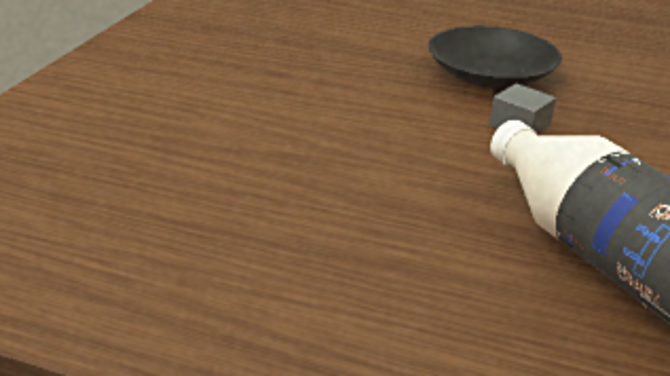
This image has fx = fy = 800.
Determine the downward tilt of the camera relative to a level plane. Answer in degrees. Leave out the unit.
32
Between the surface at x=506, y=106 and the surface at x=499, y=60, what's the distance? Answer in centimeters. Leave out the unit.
14
